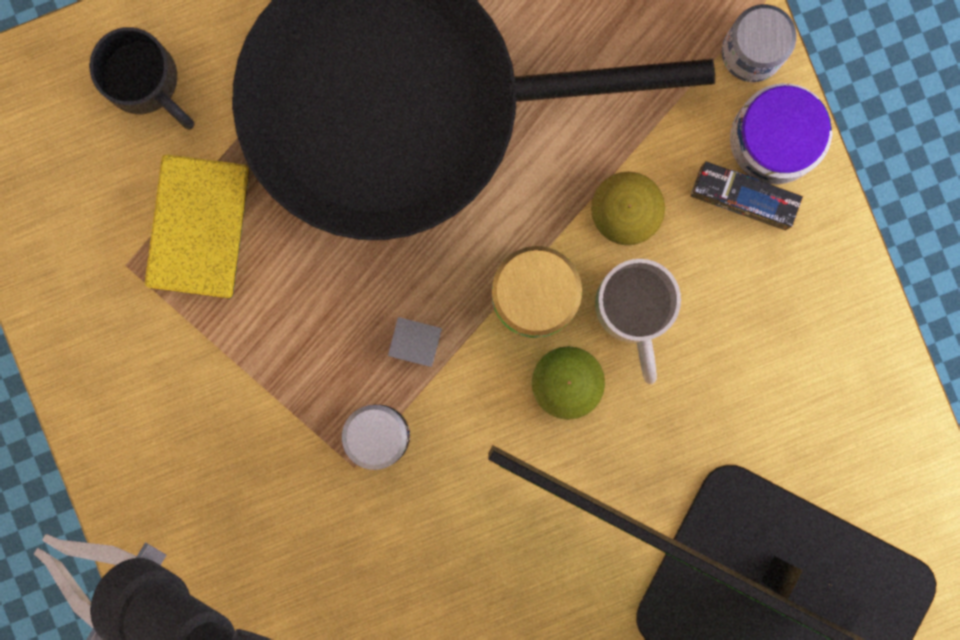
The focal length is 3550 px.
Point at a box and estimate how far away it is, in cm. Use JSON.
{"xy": [746, 196], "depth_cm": 296.5}
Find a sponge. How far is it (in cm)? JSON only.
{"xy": [197, 226], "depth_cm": 300.8}
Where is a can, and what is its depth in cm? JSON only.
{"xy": [536, 291], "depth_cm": 292.1}
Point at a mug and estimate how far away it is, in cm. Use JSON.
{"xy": [136, 73], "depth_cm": 303.5}
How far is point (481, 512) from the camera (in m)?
3.030
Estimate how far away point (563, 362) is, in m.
2.979
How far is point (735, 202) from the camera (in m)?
2.965
